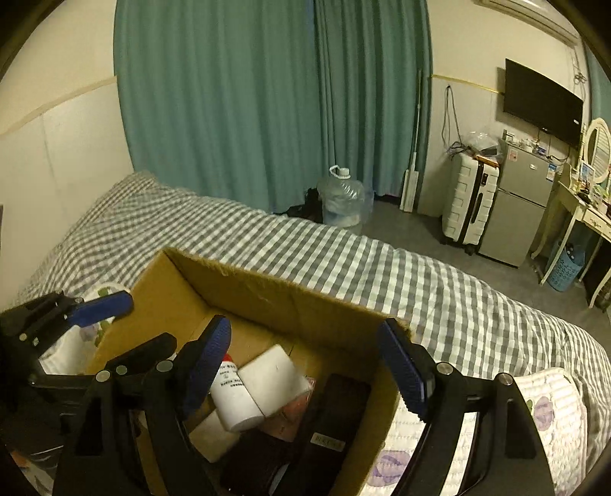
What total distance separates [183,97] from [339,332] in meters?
1.157

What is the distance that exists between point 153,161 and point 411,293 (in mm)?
1071

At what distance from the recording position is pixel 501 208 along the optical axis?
1.058 meters

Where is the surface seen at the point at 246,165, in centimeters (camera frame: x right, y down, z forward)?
(-34.1, -52.1, 126.4)

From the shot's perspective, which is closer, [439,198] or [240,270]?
[240,270]

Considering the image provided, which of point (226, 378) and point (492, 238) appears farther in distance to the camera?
point (492, 238)

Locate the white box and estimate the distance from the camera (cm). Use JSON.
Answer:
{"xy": [276, 377], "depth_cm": 18.0}

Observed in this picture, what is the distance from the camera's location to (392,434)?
158 mm

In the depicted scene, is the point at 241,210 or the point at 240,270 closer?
the point at 240,270

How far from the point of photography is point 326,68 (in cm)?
144.5

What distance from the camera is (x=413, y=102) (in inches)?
53.64

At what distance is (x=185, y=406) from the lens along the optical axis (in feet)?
0.193

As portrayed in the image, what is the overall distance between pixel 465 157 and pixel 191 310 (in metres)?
1.461

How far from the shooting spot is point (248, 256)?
0.337 metres

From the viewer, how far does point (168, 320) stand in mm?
206

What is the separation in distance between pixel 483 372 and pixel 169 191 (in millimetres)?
742

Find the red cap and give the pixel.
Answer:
(227,358)

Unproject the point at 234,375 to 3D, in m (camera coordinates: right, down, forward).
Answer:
(-0.064, 0.108, 0.185)

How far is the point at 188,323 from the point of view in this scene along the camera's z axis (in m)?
0.235

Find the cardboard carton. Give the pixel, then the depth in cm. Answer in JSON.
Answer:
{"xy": [267, 289], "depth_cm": 17.0}
